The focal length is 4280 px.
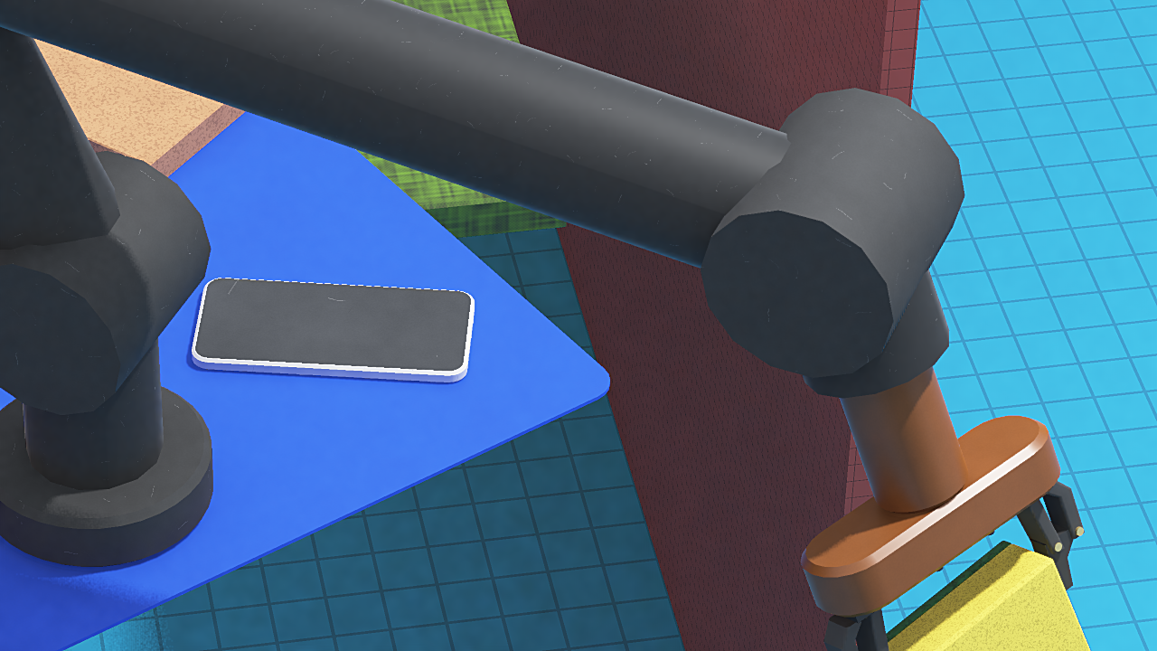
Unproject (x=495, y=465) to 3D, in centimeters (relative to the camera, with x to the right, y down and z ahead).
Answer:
(-6.8, 11.5, 351.1)

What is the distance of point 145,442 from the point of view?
89.40 inches

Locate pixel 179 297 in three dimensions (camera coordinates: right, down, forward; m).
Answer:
(-0.208, -0.014, 2.232)

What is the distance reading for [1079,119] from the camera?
3.89 m

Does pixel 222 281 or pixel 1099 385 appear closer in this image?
pixel 222 281

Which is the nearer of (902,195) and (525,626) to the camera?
(902,195)

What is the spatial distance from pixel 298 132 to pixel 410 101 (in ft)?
1.80

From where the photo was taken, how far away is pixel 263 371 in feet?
7.87

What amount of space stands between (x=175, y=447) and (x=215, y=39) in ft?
1.06

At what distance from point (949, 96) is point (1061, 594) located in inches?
71.79

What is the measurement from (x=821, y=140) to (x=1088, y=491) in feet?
5.07

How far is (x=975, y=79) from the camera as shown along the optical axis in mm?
3938

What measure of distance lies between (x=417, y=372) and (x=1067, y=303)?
1393mm

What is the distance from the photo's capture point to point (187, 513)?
2.28 m

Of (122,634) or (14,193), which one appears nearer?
(14,193)

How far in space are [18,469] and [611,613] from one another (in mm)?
1153

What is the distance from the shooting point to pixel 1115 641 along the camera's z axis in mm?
3367

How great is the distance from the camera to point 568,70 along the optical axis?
2037 mm

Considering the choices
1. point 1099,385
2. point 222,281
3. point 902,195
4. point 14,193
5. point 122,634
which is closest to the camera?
point 902,195

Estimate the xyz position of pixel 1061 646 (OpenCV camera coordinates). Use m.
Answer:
(0.241, 0.160, 2.136)

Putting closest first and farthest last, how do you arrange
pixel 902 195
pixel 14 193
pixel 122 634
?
pixel 902 195
pixel 14 193
pixel 122 634

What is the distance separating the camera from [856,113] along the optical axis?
2022 millimetres

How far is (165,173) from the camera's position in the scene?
99.72 inches
